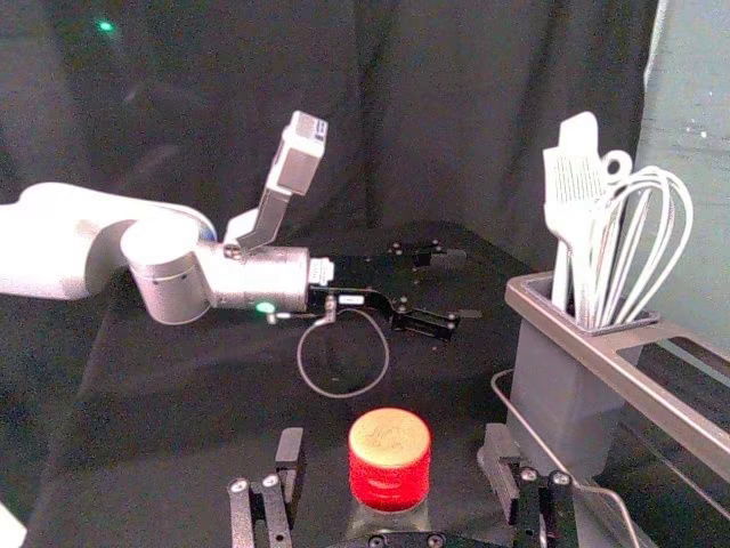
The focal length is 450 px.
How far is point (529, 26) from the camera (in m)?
0.743
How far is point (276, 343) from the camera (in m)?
0.512
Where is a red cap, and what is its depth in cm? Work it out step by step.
Pixel: (389, 456)
Opposite edges: (348, 460), (430, 460)
Span in the image = 430 - 348 = 82 px
Actual span ≈ 2.8 cm
Distance from the camera = focal length * actual span / span in the image = 450 * 2.8 / 82 = 15.4 cm
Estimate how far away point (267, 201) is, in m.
0.318
